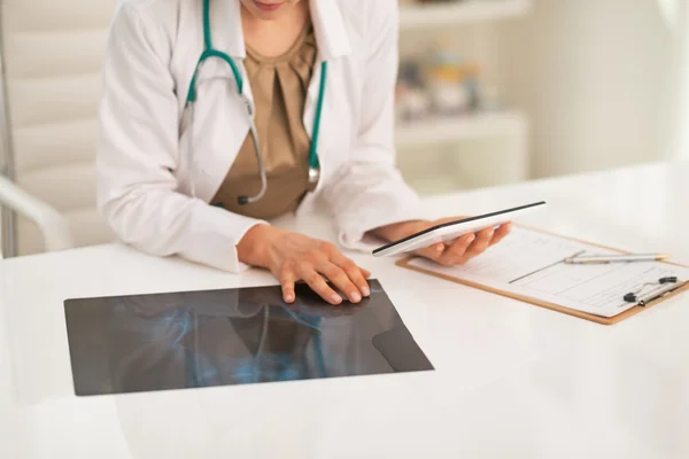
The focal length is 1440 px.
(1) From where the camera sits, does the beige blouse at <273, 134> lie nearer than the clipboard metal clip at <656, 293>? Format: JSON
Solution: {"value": false}
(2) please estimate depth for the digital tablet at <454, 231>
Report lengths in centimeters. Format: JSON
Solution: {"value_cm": 182.5}
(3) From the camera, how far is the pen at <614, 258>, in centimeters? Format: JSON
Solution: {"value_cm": 194.5}
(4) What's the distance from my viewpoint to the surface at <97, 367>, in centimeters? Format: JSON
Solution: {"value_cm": 166.5}
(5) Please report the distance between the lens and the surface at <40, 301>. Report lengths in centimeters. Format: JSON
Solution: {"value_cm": 185.2}
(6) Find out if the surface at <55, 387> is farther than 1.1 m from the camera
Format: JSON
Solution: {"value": true}
